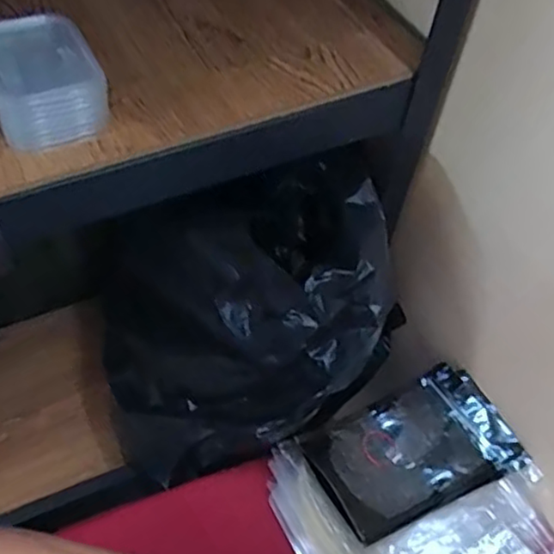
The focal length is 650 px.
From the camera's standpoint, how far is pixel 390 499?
62.6cm

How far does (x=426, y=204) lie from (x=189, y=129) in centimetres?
29.0

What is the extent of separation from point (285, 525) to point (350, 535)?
0.203ft

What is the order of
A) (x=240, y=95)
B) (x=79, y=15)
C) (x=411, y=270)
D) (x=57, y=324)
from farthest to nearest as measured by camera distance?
1. (x=57, y=324)
2. (x=411, y=270)
3. (x=79, y=15)
4. (x=240, y=95)

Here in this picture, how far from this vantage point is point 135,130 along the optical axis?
0.53 metres

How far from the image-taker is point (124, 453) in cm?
86.9

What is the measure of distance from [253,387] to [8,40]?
36.7 centimetres

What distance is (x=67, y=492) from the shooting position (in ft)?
2.83

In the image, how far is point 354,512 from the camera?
1.950 ft

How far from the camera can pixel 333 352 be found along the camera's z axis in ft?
1.92

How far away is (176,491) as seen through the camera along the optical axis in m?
0.63

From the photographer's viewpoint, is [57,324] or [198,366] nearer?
[198,366]

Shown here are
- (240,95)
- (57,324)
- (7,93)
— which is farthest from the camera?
(57,324)

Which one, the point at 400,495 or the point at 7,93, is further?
the point at 400,495

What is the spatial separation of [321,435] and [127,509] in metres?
0.21

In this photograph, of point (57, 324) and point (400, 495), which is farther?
point (57, 324)

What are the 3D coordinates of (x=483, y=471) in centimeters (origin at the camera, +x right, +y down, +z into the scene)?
(20.3, 19.4, 64.8)

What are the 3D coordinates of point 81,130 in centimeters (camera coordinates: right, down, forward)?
(-15.1, -11.1, 50.2)

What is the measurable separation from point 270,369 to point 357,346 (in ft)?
0.27

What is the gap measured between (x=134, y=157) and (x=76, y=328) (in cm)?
57.1

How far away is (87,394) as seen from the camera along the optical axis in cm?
92.0

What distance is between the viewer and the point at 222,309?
608 mm

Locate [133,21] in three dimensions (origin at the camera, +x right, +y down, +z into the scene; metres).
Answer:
(-0.142, -0.247, 0.658)
